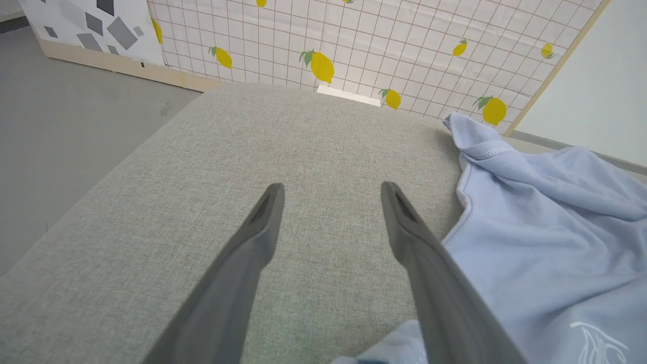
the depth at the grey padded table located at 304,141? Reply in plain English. Somewhere near 0.251 m.
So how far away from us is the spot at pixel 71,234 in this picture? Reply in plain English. Close to 0.161 m.
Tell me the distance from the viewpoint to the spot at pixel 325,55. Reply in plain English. Somewhere near 0.740 m.
